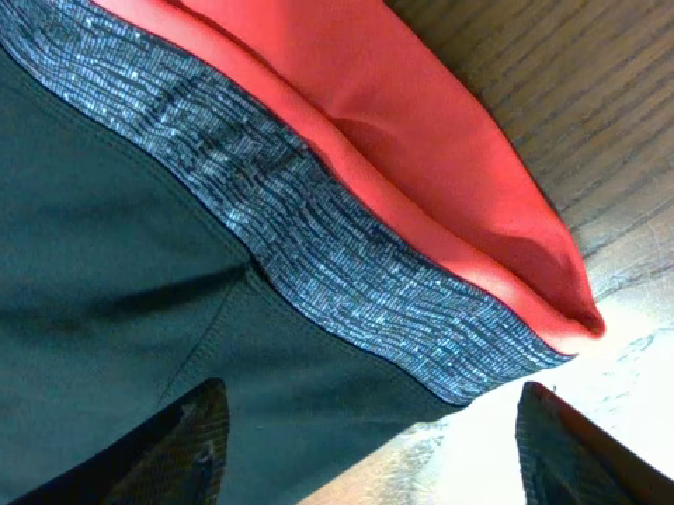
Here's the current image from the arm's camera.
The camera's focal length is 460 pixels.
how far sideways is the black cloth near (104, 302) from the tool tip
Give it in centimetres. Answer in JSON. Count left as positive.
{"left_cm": 9.6}
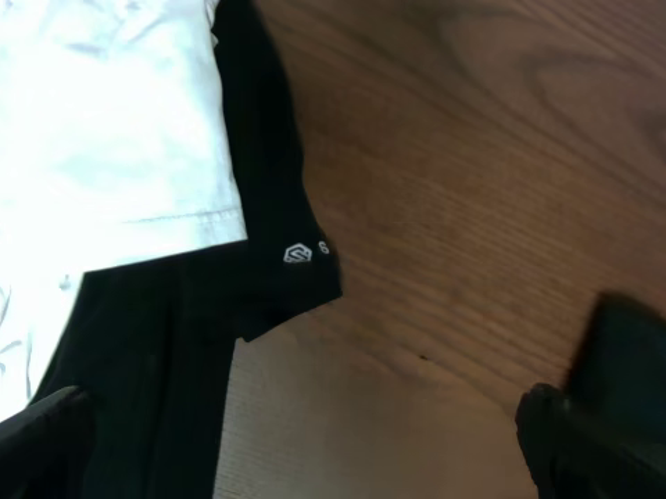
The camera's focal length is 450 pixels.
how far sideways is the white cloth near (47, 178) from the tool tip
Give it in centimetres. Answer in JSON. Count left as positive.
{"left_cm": 15.6}
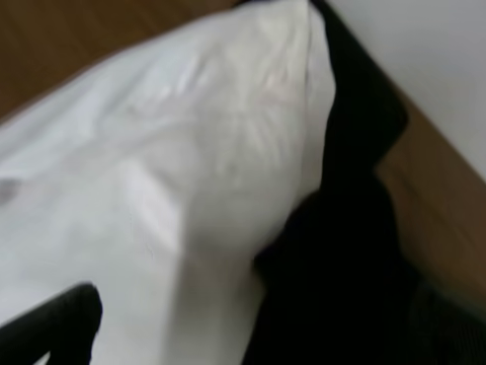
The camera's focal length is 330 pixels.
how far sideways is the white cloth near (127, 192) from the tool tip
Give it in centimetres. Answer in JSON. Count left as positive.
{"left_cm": 7.3}
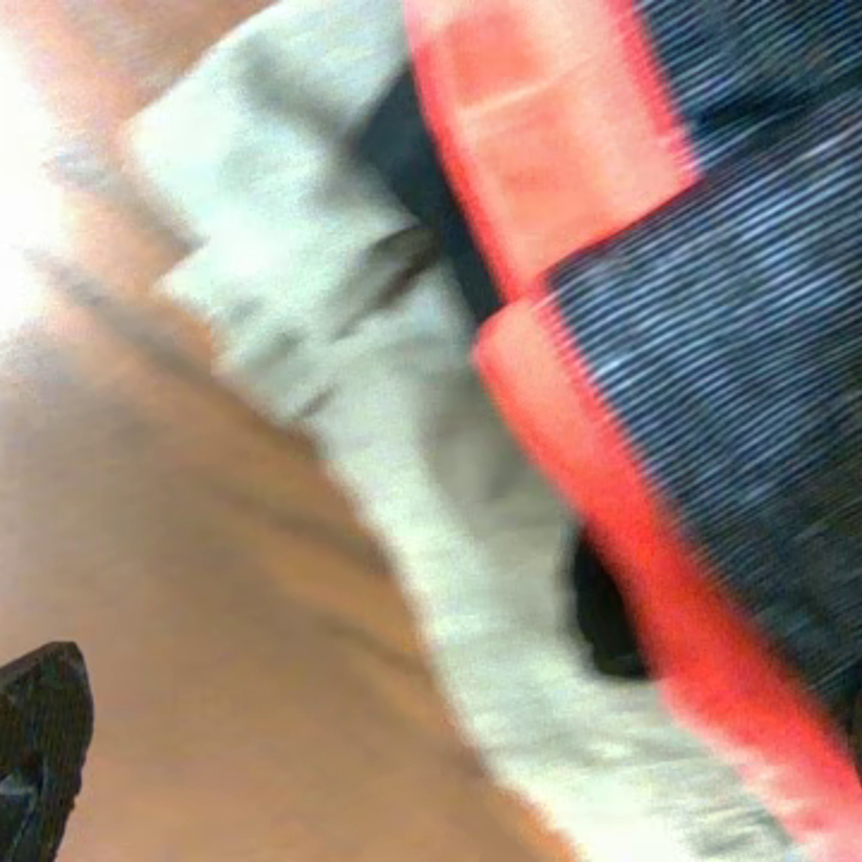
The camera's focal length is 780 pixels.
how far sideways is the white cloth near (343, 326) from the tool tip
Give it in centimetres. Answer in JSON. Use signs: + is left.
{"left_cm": 2.5}
